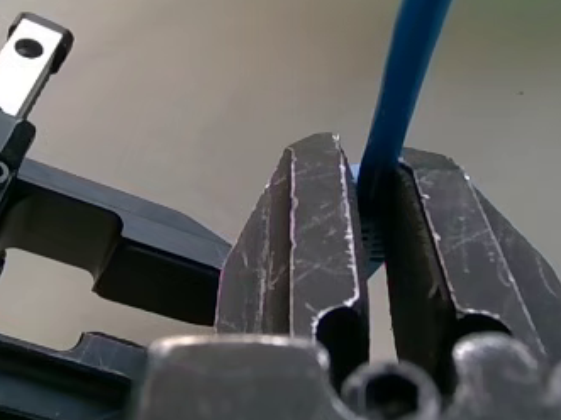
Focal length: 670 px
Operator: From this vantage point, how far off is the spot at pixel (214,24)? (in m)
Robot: about 0.199 m
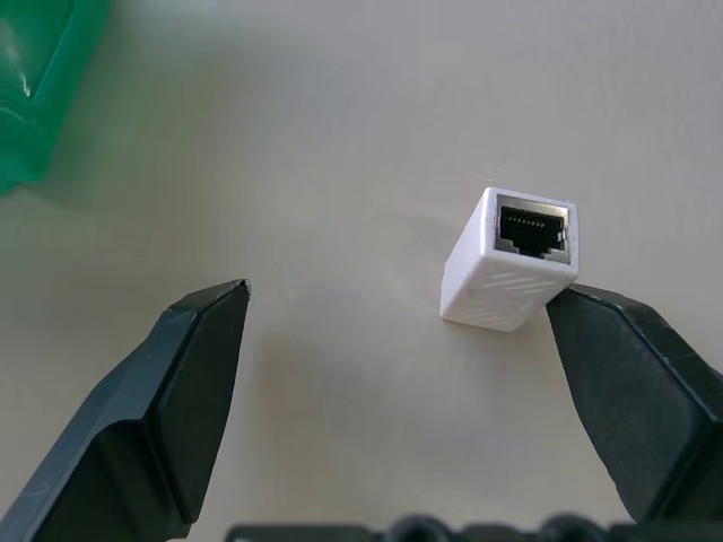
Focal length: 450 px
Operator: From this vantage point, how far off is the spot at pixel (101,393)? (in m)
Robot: about 0.062 m
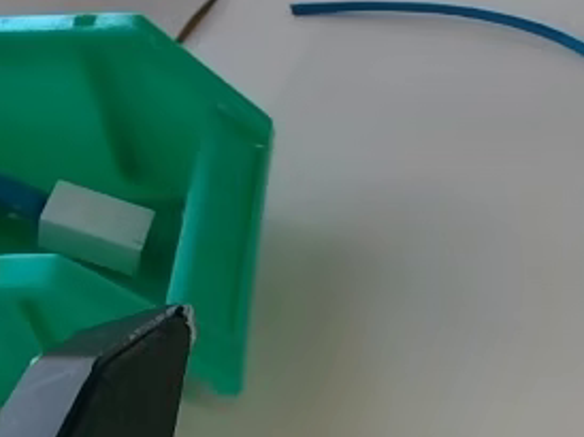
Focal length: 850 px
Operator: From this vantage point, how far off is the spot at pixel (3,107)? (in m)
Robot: about 0.307 m
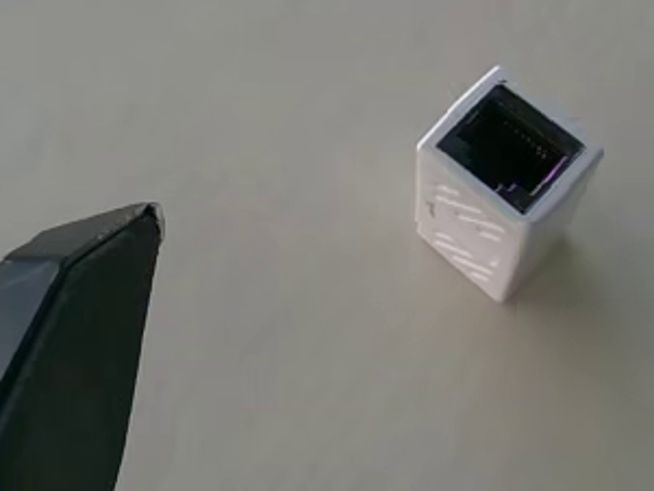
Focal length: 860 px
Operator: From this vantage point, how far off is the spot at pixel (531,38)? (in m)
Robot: about 0.210 m
